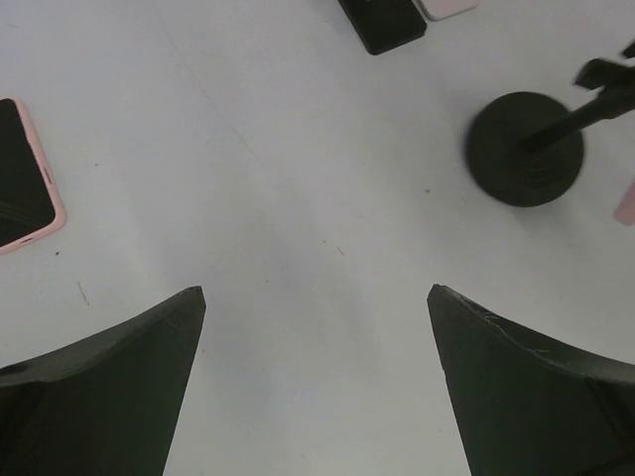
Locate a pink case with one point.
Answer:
(21, 178)

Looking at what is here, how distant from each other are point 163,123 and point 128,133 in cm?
3.6

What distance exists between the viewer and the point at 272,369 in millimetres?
343

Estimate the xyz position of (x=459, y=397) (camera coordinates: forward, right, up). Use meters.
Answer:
(0.116, 0.042, -0.047)

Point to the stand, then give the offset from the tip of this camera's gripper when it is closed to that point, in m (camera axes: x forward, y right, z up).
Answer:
(526, 149), offset (0.220, 0.199, 0.106)

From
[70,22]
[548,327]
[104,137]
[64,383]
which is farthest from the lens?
[70,22]

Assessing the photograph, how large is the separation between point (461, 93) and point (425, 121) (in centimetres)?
5.2

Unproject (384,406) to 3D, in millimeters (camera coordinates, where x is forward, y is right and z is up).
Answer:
(338, 56, -144)

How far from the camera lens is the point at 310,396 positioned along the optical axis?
0.339m

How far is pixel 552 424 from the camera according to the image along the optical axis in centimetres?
6.9

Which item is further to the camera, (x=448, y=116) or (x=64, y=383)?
(x=448, y=116)

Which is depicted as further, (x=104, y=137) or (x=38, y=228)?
(x=104, y=137)

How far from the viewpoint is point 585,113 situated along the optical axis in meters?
0.284

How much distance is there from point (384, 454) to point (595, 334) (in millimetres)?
222

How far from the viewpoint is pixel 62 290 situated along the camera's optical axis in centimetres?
35.4

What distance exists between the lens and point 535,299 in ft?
1.178

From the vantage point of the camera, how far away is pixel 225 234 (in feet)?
1.207

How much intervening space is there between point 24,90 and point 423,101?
413mm

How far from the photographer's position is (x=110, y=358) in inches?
3.29
